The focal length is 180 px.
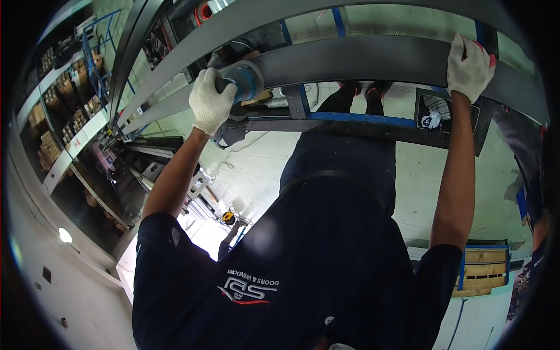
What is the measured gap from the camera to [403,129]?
15.74 inches

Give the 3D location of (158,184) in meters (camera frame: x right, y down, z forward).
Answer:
(-0.238, 0.026, 0.285)

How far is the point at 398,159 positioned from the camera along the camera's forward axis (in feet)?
4.079

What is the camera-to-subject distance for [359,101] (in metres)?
1.033

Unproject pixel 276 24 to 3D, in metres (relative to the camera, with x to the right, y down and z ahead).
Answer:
(-0.015, -0.380, 0.352)

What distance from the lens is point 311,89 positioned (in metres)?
1.192

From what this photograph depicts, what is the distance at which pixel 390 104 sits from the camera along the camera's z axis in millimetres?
1012

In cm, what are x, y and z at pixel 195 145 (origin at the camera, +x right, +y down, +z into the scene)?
(-18.0, -5.2, 34.2)

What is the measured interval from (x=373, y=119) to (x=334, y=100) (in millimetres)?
291

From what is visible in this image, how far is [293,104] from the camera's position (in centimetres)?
52.5

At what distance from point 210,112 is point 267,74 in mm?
189

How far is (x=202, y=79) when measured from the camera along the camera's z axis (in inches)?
12.85

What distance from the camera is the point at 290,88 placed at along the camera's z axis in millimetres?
496

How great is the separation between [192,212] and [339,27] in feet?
16.429

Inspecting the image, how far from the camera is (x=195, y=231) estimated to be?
15.721 ft
